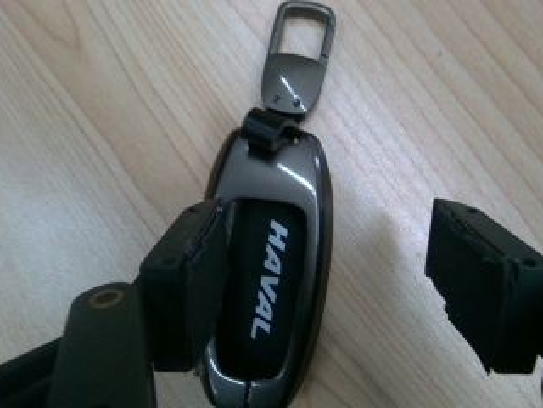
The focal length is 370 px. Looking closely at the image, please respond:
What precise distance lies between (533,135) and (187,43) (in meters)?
0.129

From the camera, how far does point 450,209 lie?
8.7 centimetres

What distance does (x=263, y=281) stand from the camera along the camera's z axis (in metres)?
0.104

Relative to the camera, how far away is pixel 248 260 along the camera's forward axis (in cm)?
10.3

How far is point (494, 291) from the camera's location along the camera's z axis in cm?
6.7

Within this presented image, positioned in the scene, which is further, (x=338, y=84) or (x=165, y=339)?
(x=338, y=84)

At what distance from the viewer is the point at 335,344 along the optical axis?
0.124 meters

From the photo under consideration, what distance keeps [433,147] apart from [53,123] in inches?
5.37

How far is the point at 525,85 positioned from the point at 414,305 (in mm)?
88

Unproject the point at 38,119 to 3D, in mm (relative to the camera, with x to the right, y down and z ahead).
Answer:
(-84, -30, 138)

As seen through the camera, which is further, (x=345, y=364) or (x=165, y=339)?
(x=345, y=364)

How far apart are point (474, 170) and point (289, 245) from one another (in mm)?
72

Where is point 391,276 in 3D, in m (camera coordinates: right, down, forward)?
(0.041, 0.025, 0.125)

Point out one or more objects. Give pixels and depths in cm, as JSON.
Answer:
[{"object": "key fob", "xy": [272, 281], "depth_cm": 10.7}]

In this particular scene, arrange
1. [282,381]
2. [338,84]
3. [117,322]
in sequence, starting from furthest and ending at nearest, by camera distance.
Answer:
[338,84] → [282,381] → [117,322]

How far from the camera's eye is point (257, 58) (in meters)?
0.134

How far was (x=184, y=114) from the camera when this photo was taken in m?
0.134

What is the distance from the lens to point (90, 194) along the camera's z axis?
0.441ft
